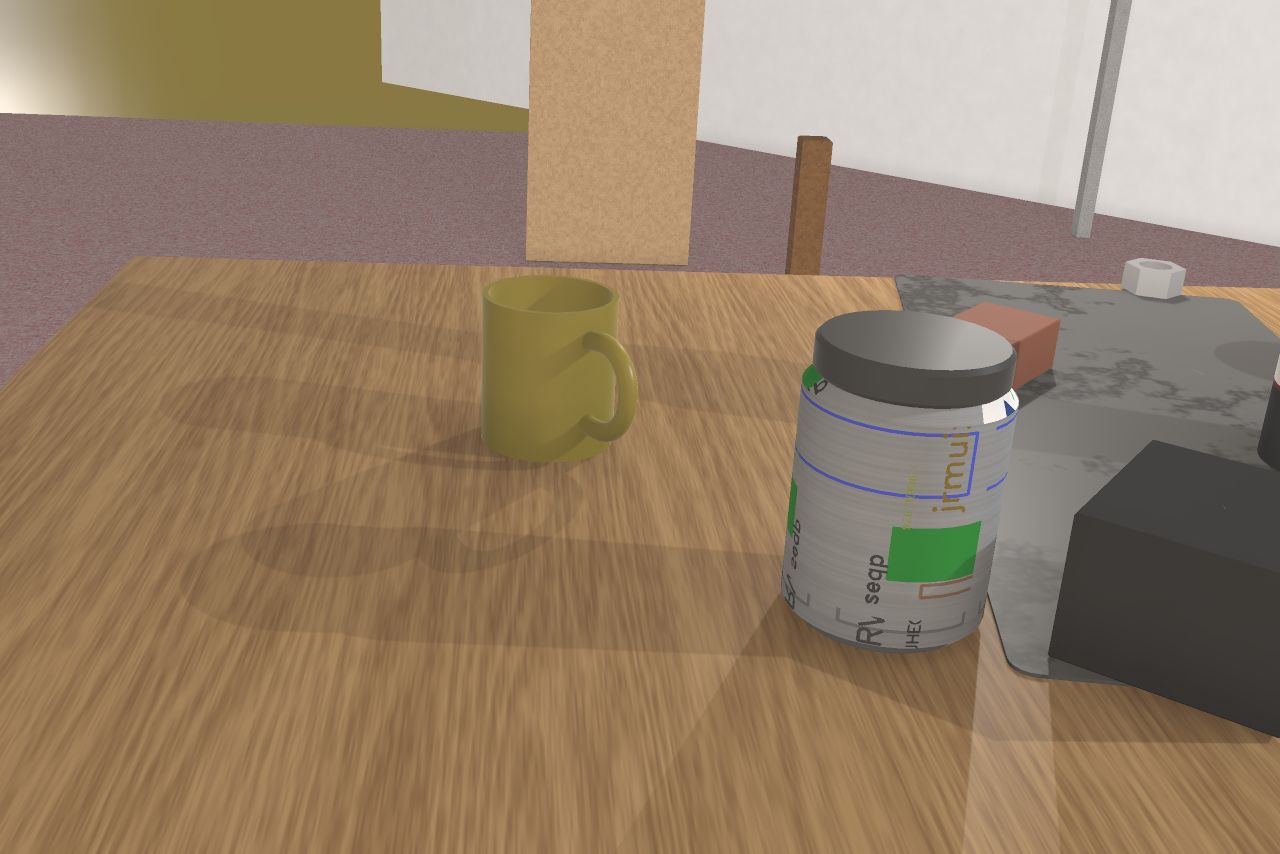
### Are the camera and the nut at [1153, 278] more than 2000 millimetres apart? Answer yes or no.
No.

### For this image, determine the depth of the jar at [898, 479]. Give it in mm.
In camera coordinates, the jar at [898, 479] has a depth of 498 millimetres.

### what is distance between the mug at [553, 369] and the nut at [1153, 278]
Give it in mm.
The vector from the mug at [553, 369] to the nut at [1153, 278] has a length of 567 millimetres.

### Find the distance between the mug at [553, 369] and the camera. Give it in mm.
The scene depth at the mug at [553, 369] is 668 millimetres.

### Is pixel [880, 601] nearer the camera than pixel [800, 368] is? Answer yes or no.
Yes.

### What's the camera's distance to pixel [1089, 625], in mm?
The distance between the lens and pixel [1089, 625] is 518 millimetres.

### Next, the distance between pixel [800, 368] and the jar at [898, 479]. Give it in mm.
The distance from pixel [800, 368] to the jar at [898, 479] is 348 millimetres.

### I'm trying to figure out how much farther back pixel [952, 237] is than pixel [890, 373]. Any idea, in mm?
Pixel [952, 237] sits deeper in the scene than pixel [890, 373], by 3422 millimetres.

